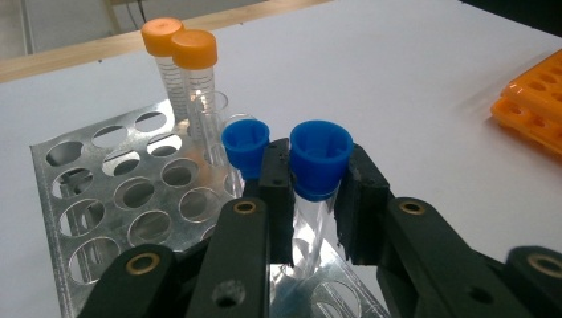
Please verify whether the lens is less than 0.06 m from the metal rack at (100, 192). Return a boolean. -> False
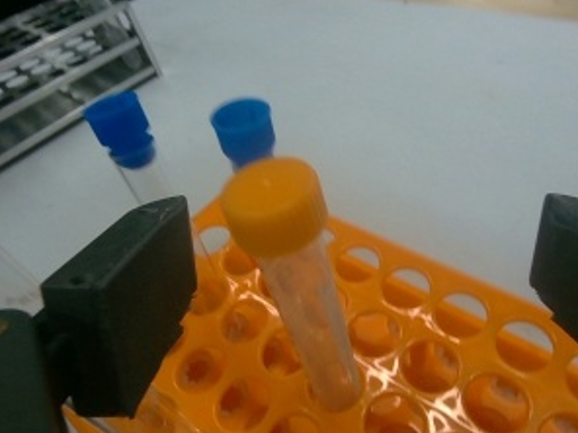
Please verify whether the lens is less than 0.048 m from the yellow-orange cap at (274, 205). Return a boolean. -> False
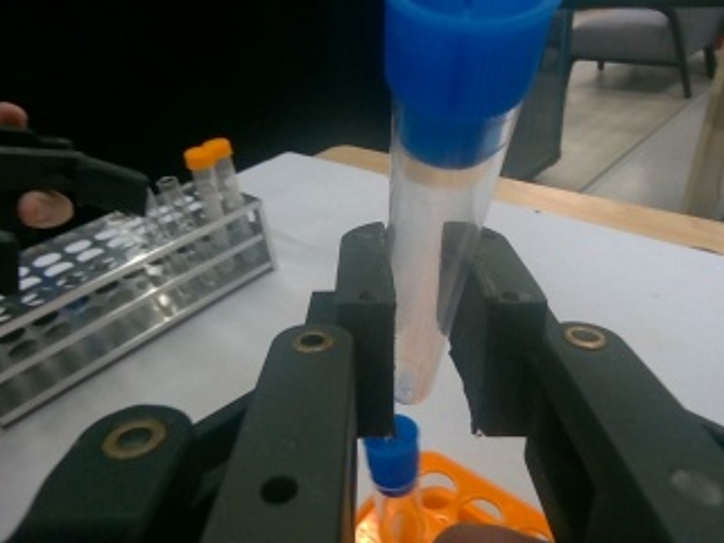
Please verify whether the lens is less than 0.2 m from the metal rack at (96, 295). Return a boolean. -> False
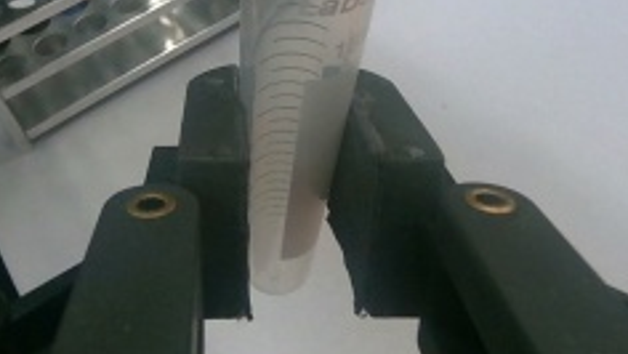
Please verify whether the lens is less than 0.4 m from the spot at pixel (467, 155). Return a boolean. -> True
